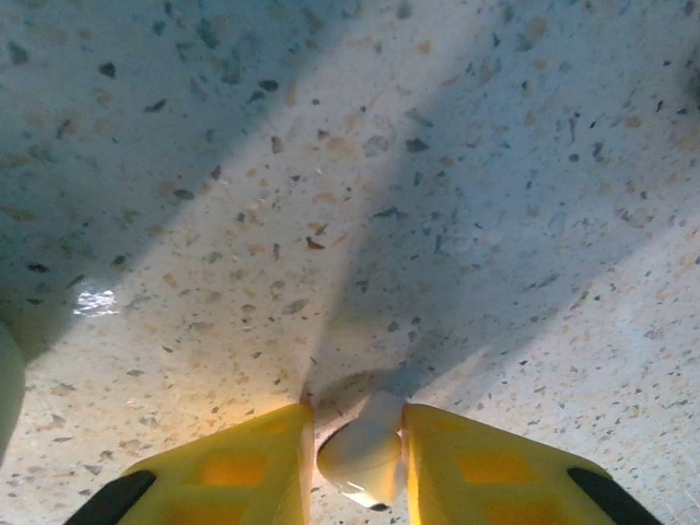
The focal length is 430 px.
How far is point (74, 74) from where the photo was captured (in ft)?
0.164

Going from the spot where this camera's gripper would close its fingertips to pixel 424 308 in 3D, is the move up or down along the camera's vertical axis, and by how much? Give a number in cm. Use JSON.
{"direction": "up", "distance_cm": 2.6}

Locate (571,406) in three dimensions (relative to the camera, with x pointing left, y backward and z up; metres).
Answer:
(-0.061, -0.118, -0.039)

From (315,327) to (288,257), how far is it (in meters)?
0.016

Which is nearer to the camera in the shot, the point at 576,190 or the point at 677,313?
the point at 576,190

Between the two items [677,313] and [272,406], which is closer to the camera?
[272,406]

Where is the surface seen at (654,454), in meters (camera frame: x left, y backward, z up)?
(-0.107, -0.150, -0.066)

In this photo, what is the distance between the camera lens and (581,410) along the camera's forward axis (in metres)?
0.121

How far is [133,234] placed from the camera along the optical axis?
6.2 centimetres

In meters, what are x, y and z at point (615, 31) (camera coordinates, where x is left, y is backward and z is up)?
(-0.040, -0.064, 0.036)

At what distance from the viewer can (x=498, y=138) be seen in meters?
0.069

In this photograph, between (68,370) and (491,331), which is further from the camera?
(491,331)

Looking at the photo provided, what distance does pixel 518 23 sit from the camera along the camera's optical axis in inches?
2.37

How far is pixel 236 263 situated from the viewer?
0.068 m

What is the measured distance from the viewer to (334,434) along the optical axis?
8.9 centimetres

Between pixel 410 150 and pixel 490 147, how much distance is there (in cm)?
1.4

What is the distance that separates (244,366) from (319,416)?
2.3 centimetres

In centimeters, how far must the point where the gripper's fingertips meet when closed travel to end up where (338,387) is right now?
1.1

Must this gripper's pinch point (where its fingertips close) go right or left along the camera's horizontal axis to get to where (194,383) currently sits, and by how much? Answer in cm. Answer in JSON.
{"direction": "left", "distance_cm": 3.1}

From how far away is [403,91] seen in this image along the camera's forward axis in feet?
0.200

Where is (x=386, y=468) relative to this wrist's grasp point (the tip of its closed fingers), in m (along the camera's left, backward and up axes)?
(-0.006, 0.007, -0.006)

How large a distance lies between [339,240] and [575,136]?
0.144ft

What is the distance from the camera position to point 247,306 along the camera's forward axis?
73mm

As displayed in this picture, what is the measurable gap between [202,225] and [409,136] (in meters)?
0.034

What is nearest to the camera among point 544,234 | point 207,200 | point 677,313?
point 207,200

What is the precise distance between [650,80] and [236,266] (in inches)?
2.94

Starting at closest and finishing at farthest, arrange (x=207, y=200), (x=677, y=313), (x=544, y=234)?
(x=207, y=200)
(x=544, y=234)
(x=677, y=313)
